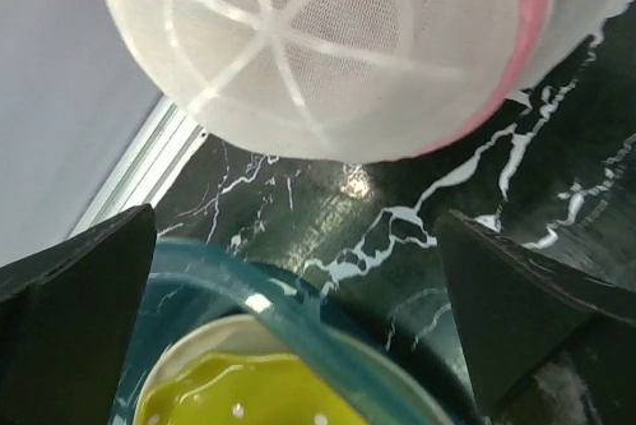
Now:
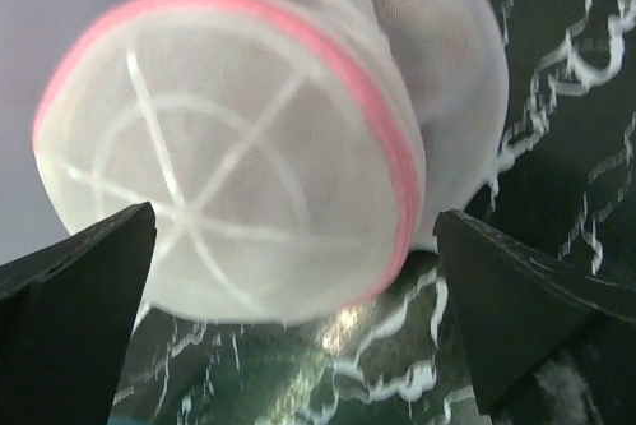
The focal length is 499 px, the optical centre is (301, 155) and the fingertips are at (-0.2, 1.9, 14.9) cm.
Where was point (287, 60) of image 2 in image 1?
out of view
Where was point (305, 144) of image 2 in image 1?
out of view
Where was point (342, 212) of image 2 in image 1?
[450, 34]
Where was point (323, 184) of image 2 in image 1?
out of view
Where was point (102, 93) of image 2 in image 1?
out of view
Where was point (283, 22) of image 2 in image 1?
out of view
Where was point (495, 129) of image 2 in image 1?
out of view
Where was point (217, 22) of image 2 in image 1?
out of view
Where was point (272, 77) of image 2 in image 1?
out of view
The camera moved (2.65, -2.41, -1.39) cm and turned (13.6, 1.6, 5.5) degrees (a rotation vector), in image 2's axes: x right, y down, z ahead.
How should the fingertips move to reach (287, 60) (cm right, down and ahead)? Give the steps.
Same point in image 1: out of view, so can't triangulate
Depth ≈ 16.1 cm
Right of the camera = (x - centre x) · depth / focal length = (287 - 301) · 16.1 / 499 = -0.5 cm
Down from the camera = (y - centre y) · depth / focal length = (60 - 155) · 16.1 / 499 = -3.1 cm
Offset = (right, down, depth) - fingertips = (-0.5, -3.1, 16.1) - (-0.2, 1.9, 14.9) = (-0.3, -5.0, 1.2) cm
Between the fingers? no
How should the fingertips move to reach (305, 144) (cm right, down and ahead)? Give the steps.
Same point in image 1: out of view, so can't triangulate
Depth ≈ 16.6 cm
Right of the camera = (x - centre x) · depth / focal length = (305 - 301) · 16.6 / 499 = 0.1 cm
Down from the camera = (y - centre y) · depth / focal length = (144 - 155) · 16.6 / 499 = -0.4 cm
Offset = (right, down, depth) - fingertips = (0.1, -0.4, 16.6) - (-0.2, 1.9, 14.9) = (0.3, -2.3, 1.7) cm
Between the fingers? no
